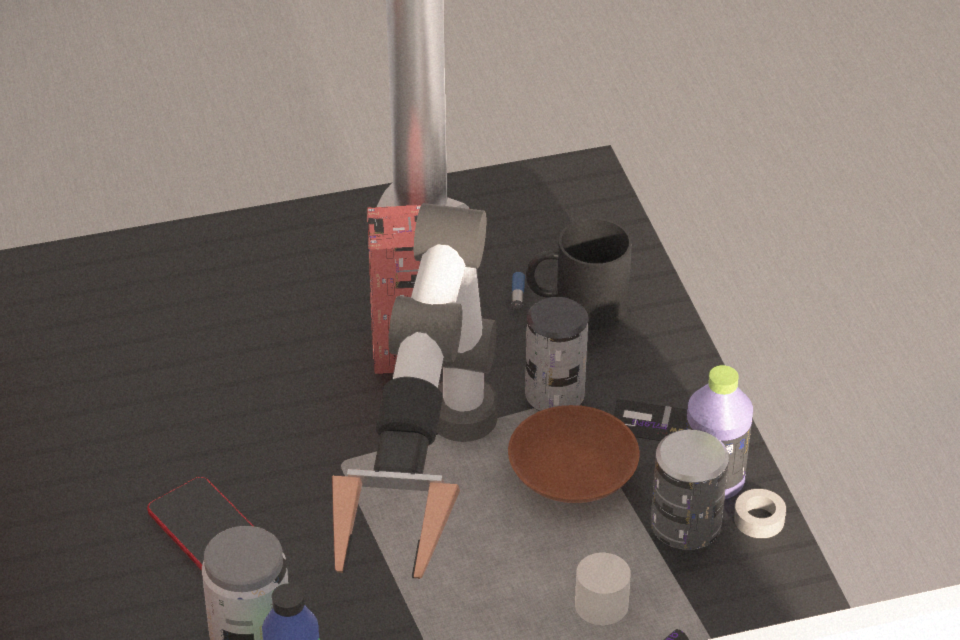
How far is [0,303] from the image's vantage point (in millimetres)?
2675

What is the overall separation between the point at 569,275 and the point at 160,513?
1.761 feet

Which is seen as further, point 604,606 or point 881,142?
point 881,142

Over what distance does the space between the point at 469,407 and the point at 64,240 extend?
58.3 centimetres

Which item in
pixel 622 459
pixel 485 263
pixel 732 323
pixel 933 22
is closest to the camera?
pixel 622 459

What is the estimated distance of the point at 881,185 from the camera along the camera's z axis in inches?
162.65

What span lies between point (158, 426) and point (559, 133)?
1839 millimetres

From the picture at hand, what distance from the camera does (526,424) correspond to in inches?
98.05

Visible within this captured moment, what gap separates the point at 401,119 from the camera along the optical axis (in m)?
2.50

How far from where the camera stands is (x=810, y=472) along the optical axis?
3.61 metres

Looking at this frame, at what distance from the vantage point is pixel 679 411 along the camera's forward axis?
2.55 metres

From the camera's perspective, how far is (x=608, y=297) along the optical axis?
8.584 feet

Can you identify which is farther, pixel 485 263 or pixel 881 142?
pixel 881 142

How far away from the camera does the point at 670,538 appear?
238.9 centimetres

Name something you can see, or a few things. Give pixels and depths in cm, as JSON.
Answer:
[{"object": "cylinder", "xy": [602, 588], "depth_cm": 229.5}]

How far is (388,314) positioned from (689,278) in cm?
148.6

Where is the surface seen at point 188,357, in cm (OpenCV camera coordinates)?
(-32.9, 4.2, 260.9)

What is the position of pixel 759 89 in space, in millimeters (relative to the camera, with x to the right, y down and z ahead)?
(525, -433, 4340)
